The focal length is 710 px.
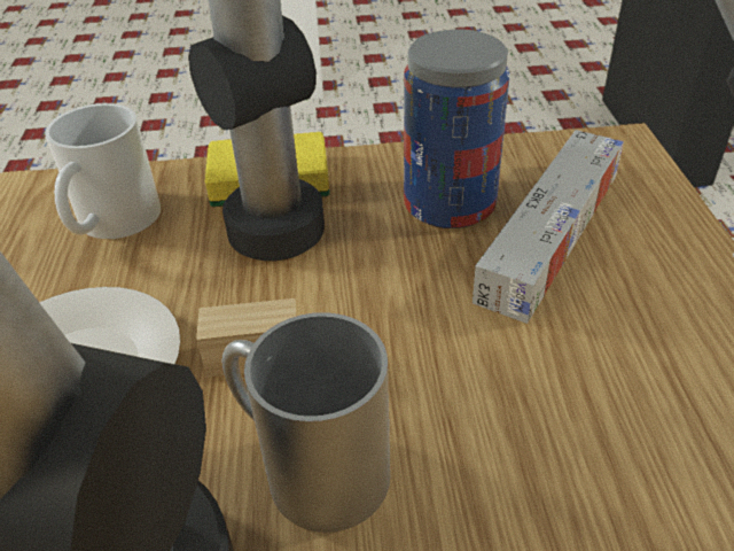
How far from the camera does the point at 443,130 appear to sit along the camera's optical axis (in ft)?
1.867

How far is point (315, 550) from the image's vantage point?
1.366 ft

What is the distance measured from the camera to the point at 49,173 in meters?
0.730

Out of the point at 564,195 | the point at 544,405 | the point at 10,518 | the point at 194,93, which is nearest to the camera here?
the point at 10,518

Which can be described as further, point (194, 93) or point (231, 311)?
point (194, 93)

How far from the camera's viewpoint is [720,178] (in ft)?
6.386

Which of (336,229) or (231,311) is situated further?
(336,229)

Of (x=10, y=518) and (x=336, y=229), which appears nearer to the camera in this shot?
(x=10, y=518)

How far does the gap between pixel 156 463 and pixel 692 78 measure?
5.751 feet

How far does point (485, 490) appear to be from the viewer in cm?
44.2

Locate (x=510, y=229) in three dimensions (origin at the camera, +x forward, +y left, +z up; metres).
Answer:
(0.570, -0.115, 0.037)

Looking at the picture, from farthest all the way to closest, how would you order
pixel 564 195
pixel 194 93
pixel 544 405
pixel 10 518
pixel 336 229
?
1. pixel 194 93
2. pixel 336 229
3. pixel 564 195
4. pixel 544 405
5. pixel 10 518

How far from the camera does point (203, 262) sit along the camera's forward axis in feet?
2.022

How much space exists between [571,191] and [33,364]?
0.473 metres

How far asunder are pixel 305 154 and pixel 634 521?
42.9 cm

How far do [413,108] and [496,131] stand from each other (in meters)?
0.070

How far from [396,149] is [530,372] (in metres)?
0.317

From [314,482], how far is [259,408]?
0.188ft

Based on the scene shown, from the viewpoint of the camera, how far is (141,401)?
0.284 metres

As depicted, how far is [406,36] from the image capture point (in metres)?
2.721

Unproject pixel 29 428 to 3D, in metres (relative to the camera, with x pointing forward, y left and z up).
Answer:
(0.249, 0.118, -0.053)

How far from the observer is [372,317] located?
559 mm

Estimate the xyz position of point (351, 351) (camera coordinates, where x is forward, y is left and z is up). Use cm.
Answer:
(42.2, 0.9, -4.5)
